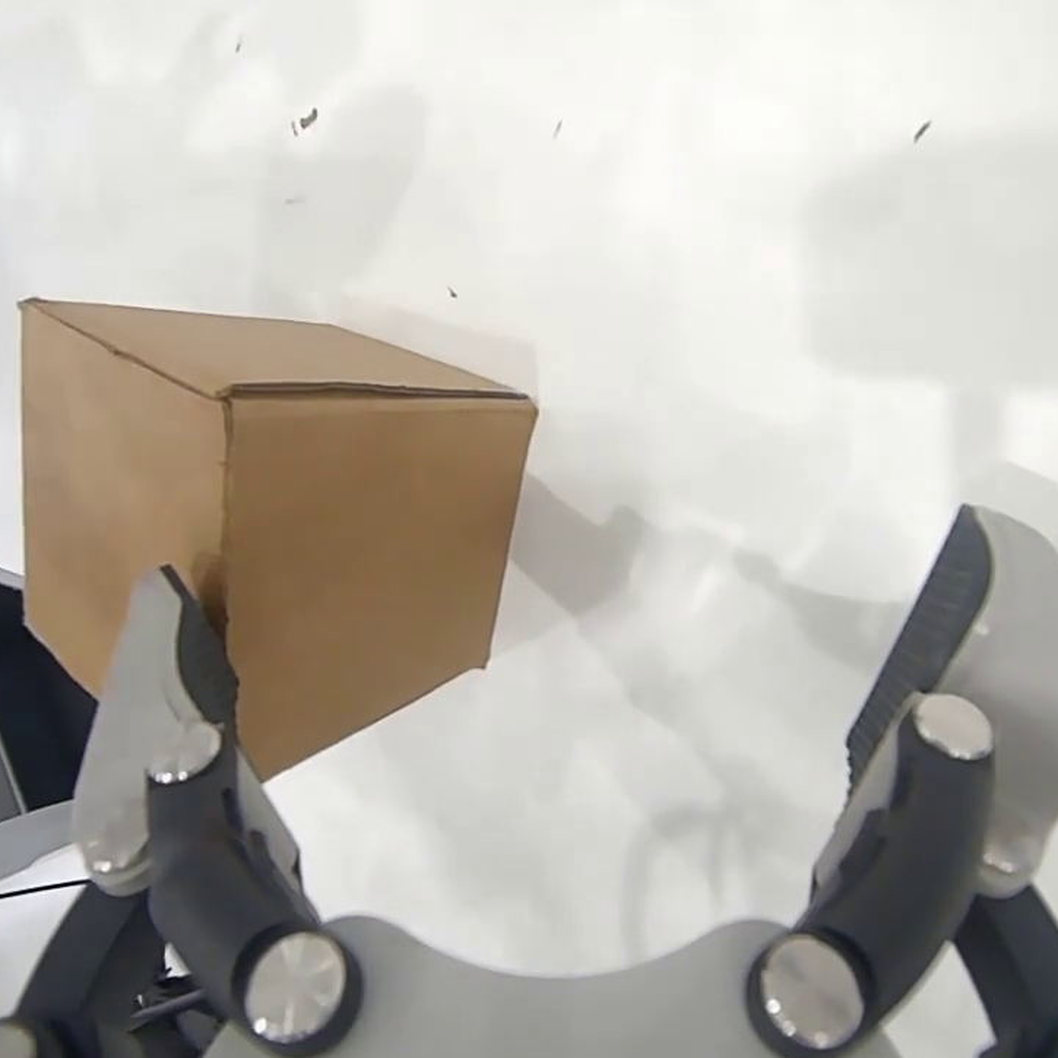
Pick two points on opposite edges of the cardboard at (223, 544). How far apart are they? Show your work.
True size ≈ 10.7 cm
Endpoints: (26, 528), (505, 568)
Size in pixels = √((505 - 26)² + (568 - 528)²) = 481 px
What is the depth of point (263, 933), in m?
0.061
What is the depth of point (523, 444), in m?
0.166
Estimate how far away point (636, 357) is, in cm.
15.0
